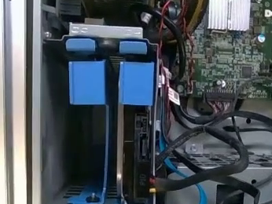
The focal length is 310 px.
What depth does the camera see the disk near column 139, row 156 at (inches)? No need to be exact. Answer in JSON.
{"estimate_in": 8}
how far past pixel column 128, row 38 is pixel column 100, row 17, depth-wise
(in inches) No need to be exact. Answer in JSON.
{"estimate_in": 5}
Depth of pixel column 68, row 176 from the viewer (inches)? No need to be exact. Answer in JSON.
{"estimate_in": 10}
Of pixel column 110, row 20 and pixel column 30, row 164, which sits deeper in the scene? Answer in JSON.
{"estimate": "pixel column 110, row 20"}
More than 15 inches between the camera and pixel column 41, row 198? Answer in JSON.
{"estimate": false}
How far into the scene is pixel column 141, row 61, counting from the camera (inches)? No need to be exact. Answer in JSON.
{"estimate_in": 8}
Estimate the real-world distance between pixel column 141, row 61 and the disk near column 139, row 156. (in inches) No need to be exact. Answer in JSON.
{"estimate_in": 2}
